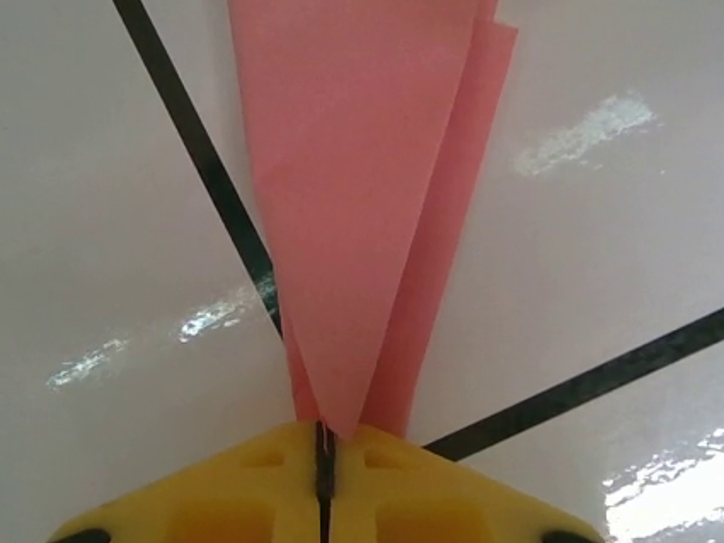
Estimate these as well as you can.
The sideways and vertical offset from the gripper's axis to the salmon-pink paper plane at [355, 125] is 4 mm to the right and 41 mm up.
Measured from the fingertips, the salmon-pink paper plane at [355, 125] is 46 mm away.
